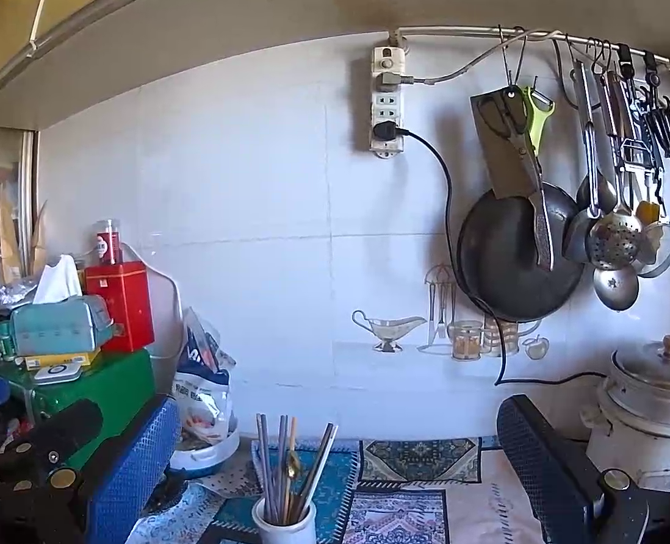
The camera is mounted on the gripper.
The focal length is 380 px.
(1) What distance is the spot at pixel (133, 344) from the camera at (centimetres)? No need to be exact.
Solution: Close to 71cm.
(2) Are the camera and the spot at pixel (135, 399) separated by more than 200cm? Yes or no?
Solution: No.
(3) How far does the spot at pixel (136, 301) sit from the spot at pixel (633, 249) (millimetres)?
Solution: Straight line: 962mm.
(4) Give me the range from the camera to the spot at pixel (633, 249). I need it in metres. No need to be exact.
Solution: Roughly 0.48m from the viewpoint.
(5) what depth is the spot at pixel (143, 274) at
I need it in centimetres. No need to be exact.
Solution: I'd estimate 76cm.
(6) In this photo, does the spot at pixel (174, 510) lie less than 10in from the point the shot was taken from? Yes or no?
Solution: No.
